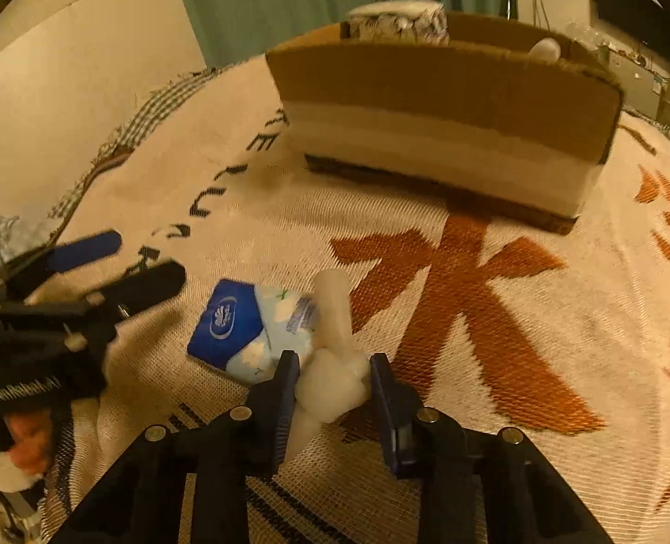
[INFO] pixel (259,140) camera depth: 11.9 inches
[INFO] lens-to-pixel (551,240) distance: 5.4 inches
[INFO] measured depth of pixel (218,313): 5.8 inches
